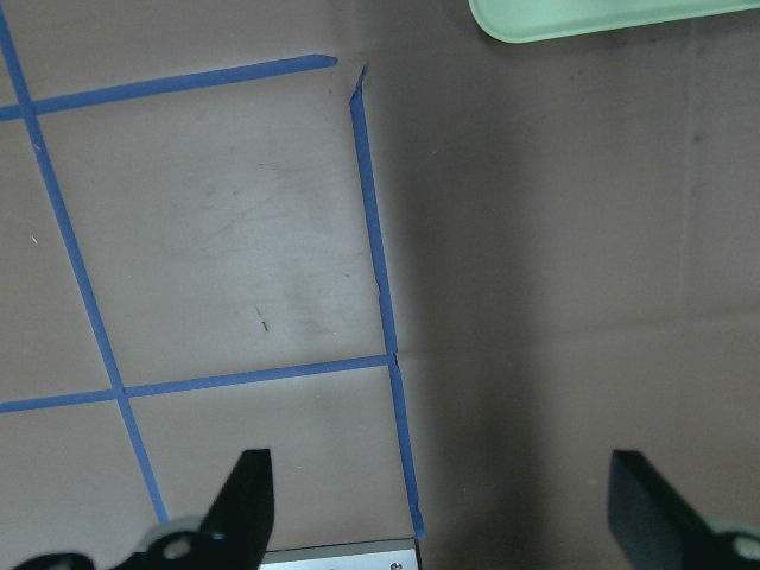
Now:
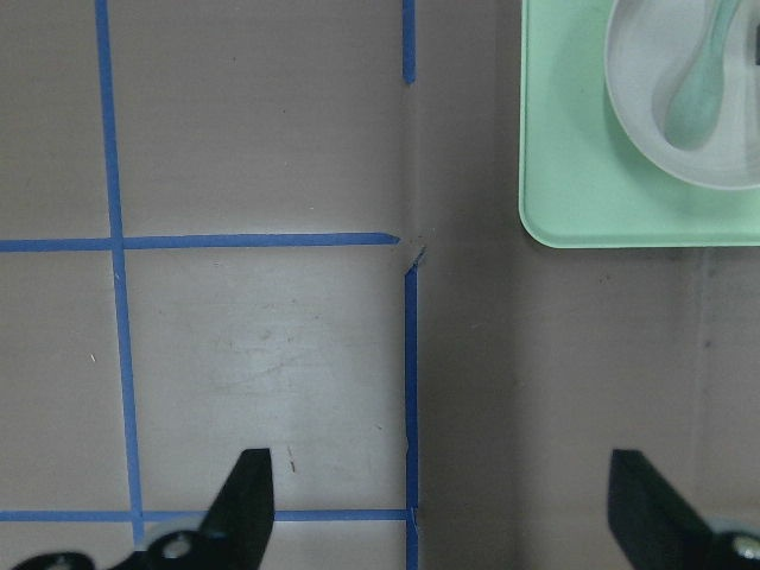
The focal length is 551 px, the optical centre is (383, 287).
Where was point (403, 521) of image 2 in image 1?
[385, 366]
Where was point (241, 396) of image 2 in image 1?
[197, 260]
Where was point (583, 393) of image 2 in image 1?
[561, 211]
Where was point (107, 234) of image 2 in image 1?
[13, 100]
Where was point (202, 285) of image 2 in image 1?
[129, 144]
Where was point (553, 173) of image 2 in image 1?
out of view
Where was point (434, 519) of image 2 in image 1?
[416, 361]
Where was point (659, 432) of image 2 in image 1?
[647, 243]
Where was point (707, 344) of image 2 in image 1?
[696, 138]
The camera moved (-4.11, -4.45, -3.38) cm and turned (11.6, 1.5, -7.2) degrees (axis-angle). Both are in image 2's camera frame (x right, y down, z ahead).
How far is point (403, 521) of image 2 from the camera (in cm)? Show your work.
Match in image 1: (385, 366)
Lens distortion: small
Corrected for the turn = (385, 366) rotated by (-11.6, -1.5, 7.2) degrees = (353, 483)
Parallax in x = 353 − 403 = -50 px
Pixels from centre = 353 − 383 = -30 px
Depth = (focal length × move right − pixels from centre × move ahead) / parallax = (551 × (-4.11) − (-30) × (-3.38)) / (-50) = (-2264.61 − 101.4) / (-50) = -2366.01 / (-50) = 47.3 cm
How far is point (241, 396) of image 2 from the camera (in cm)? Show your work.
Match in image 1: (197, 260)
Lens distortion: small
Corrected for the turn = (197, 260) rotated by (-11.6, -1.5, 7.2) degrees = (177, 348)
Parallax in x = 177 − 241 = -64 px
Pixels from centre = 177 − 383 = -206 px
Depth = (focal length × move right − pixels from centre × move ahead) / parallax = (551 × (-4.11) − (-206) × (-3.38)) / (-64) = (-2264.61 − 696.28) / (-64) = -2960.89 / (-64) = 46.3 cm
